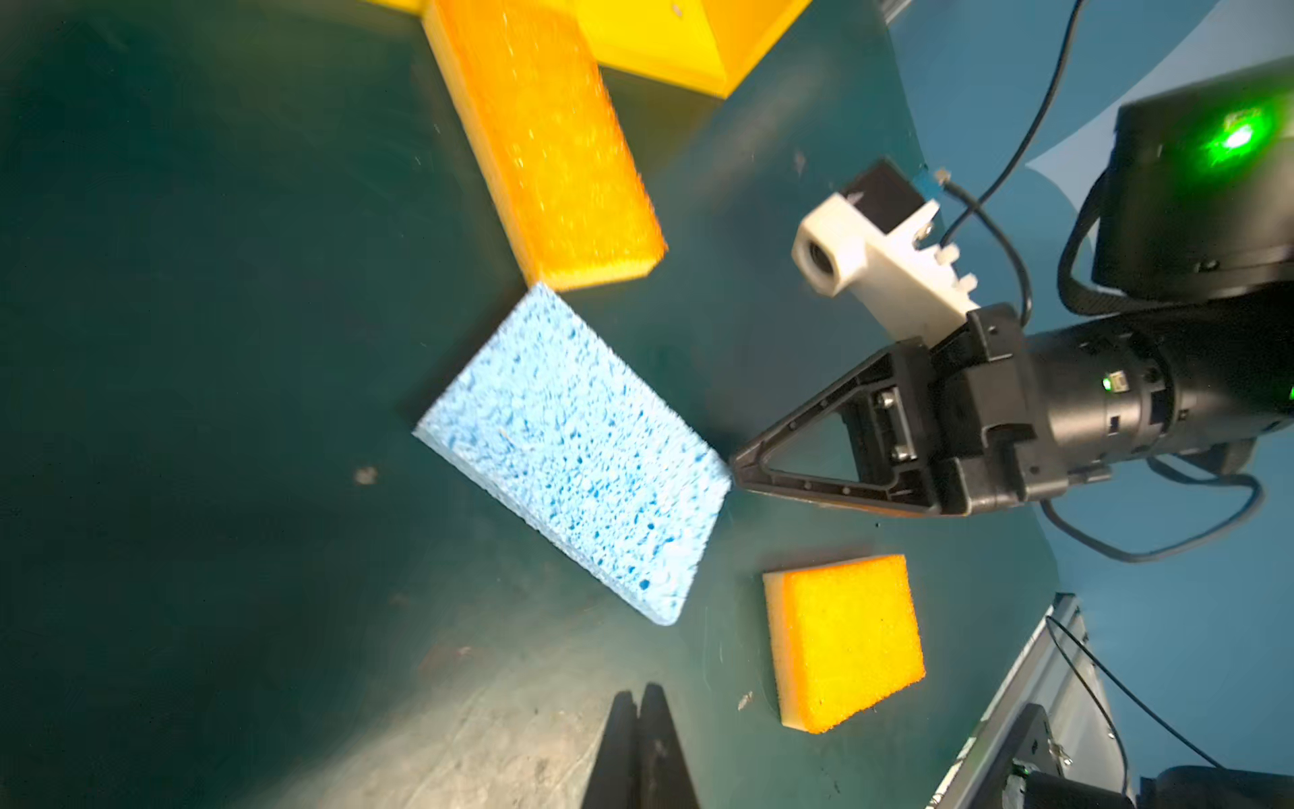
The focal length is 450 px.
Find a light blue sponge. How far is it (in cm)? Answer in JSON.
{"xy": [546, 423], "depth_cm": 16.7}
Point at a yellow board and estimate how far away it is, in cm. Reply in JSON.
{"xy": [689, 43], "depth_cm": 27.3}
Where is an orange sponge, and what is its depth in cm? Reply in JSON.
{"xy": [842, 616], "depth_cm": 24.3}
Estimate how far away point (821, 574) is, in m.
0.241
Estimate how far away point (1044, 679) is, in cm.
43.5
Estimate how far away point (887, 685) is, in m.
0.252
